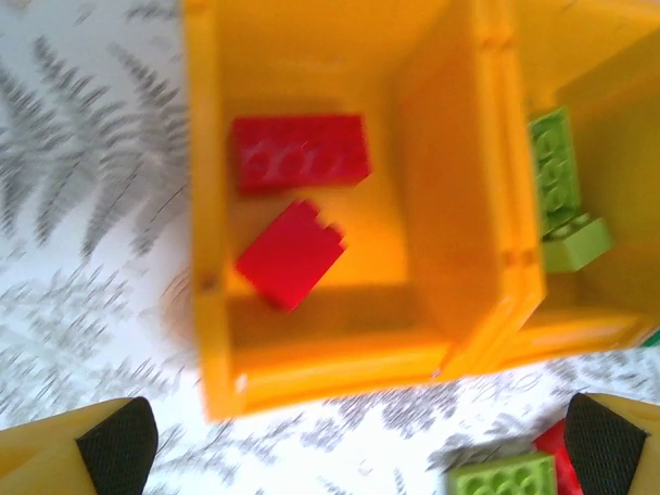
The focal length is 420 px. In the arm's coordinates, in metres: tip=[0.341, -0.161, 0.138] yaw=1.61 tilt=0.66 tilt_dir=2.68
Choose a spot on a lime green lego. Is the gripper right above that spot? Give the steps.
Lime green lego: pixel (515, 489)
Going straight down, the gripper lands at: (288, 370)
Gap right in the picture: about 0.134 m
Gap up in the picture: about -0.078 m
Picture right, in the arm's axes = (cos(yaw), sin(yaw)) = (cos(1.61), sin(1.61)) = (-0.039, 0.999)
Picture up, in the arm's axes = (-sin(yaw), cos(yaw)) = (-0.999, -0.039)
Move = gap right * picture right + gap up * picture up = 0.134 * (-0.039, 0.999) + (-0.078) * (-0.999, -0.039) = (0.073, 0.137) m
Target = tip + move = (0.341, -0.161) + (0.073, 0.137) = (0.414, -0.024) m
Length of the move = sqrt(0.073^2 + 0.137^2) = 0.155 m
Lined up (within 0.02 m)? 0.155 >= 0.02, so no
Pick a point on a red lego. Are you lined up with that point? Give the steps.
Red lego: pixel (293, 254)
Going straight down, the gripper lands at: (288, 370)
Gap right in the picture: about 0.004 m
Gap up in the picture: about 0.048 m
Picture right, in the arm's axes = (cos(yaw), sin(yaw)) = (cos(1.61), sin(1.61)) = (-0.039, 0.999)
Picture up, in the arm's axes = (-sin(yaw), cos(yaw)) = (-0.999, -0.039)
Move = gap right * picture right + gap up * picture up = 0.004 * (-0.039, 0.999) + 0.048 * (-0.999, -0.039) = (-0.048, 0.002) m
Target = tip + move = (0.341, -0.161) + (-0.048, 0.002) = (0.293, -0.159) m
Length of the move = sqrt((-0.048)^2 + 0.002^2) = 0.048 m
Lined up (within 0.02 m)? 0.048 >= 0.02, so no
